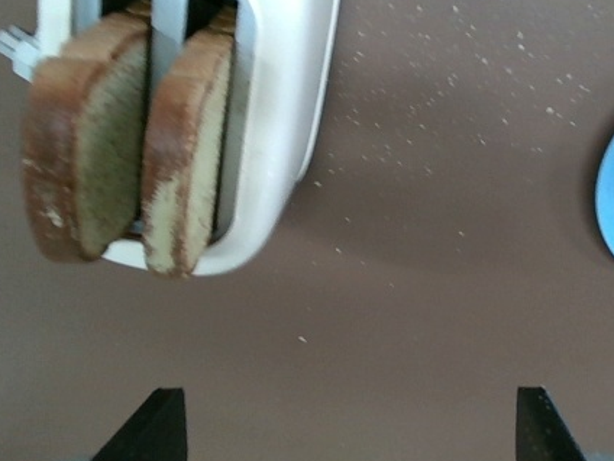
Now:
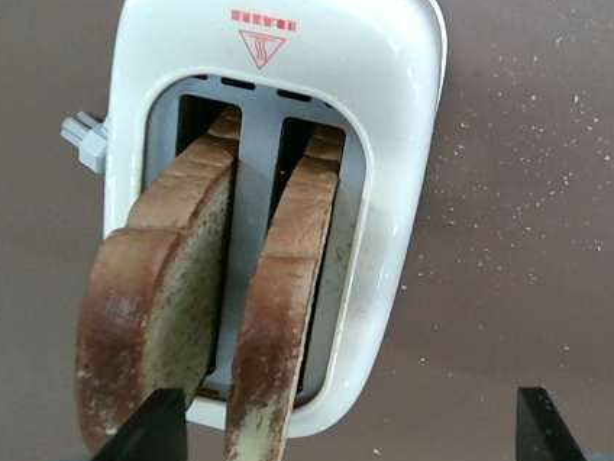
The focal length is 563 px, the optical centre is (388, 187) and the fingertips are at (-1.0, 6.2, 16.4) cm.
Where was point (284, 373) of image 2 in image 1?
[183, 154]
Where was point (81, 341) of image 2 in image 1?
[24, 134]
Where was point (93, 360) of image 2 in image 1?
[33, 148]
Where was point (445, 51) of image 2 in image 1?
out of view
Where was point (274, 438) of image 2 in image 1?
[179, 210]
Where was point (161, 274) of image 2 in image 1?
[86, 89]
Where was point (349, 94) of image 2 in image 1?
out of view
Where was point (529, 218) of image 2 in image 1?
[421, 116]
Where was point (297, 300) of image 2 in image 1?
[192, 102]
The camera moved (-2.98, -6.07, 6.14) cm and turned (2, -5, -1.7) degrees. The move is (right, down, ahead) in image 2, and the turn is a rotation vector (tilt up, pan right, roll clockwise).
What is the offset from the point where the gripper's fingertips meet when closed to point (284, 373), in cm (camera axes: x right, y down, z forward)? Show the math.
In image 1: (183, 154)
Lens distortion: small
Without the rotation = (183, 154) rotated by (-2, 5, 1.7) degrees = (238, 169)
Shift in y = 169 - 373 = -204 px
Pixels from centre = 169 - 187 = -18 px
Depth = (focal length * move down - pixels from centre * move ahead) / shift = (563 * (-6.07) - (-18) * 6.14) / (-204) = (-3417.41 - (-110.52)) / (-204) = -3306.89 / (-204) = 16.2 cm
Right of the camera = (x - centre x) * depth / focal length = (284 - 388) * 16.2 / 563 = -3.0 cm
Down from the camera = (y - centre y) * depth / focal length = (373 - 187) * 16.2 / 563 = 5.4 cm
Offset = (right, down, depth) - fingertips = (-3.0, 5.4, 16.2) - (-1.0, 6.2, 16.4) = (-2.0, -0.8, -0.2) cm
Between the fingers? yes
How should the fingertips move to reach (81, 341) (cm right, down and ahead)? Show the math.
In image 1: (24, 134)
Lens distortion: small
Without the rotation = (24, 134) rotated by (-2, 5, 1.7) degrees = (92, 146)
Shift in y = 146 - 341 = -195 px
Pixels from centre = 146 - 187 = -41 px
Depth = (focal length * move down - pixels from centre * move ahead) / shift = (563 * (-6.07) - (-41) * 6.14) / (-195) = (-3417.41 - (-251.74)) / (-195) = -3165.67 / (-195) = 16.2 cm
Right of the camera = (x - centre x) * depth / focal length = (81 - 388) * 16.2 / 563 = -8.8 cm
Down from the camera = (y - centre y) * depth / focal length = (341 - 187) * 16.2 / 563 = 4.4 cm
Offset = (right, down, depth) - fingertips = (-8.8, 4.4, 16.2) - (-1.0, 6.2, 16.4) = (-7.8, -1.8, -0.2) cm
Between the fingers? no
